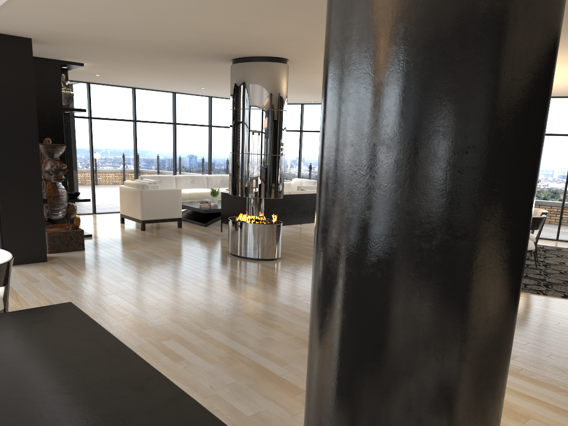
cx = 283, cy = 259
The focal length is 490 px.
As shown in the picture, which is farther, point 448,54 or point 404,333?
point 404,333

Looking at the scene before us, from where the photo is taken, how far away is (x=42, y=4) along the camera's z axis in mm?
4308

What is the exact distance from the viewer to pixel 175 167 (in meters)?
11.8

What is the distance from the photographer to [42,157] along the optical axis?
279 inches

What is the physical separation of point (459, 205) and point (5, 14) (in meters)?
4.96

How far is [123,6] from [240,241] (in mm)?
3471

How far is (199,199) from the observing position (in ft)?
37.2

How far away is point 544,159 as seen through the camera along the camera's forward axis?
9590 mm

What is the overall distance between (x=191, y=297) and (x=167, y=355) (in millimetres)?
1501

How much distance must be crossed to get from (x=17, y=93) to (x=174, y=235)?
11.3 feet

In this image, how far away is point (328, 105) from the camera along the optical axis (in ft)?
6.30

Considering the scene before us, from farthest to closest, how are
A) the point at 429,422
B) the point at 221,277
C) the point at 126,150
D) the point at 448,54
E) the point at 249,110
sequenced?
the point at 126,150, the point at 249,110, the point at 221,277, the point at 429,422, the point at 448,54

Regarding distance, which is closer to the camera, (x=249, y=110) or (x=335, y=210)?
(x=335, y=210)

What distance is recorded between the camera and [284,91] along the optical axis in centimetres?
655

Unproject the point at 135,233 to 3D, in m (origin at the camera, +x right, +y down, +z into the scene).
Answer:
(-2.64, -0.47, 8.70)

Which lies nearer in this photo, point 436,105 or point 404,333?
point 436,105

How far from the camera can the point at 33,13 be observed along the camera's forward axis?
463 cm

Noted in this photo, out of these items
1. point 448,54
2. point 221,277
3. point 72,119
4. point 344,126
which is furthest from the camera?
point 72,119

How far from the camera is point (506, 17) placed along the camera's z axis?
65.0 inches

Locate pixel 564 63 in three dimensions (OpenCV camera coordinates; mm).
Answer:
(3456, -2416, 6023)

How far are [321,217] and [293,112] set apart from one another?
11787 millimetres

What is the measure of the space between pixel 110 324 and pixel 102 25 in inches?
121

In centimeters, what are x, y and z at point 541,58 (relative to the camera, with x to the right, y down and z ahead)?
(91, -71, 174)
